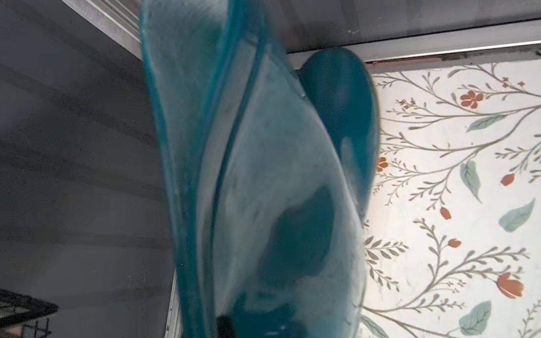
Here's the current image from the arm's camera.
The camera is separated from pixel (121, 186) by 355 mm.
The distance between the camera and pixel (412, 216) comes out to 333 mm.
As the crow flies, pixel (448, 265) to pixel (100, 272) is 324 mm.
Pixel (100, 272) has a depth from the camera of 333 mm.
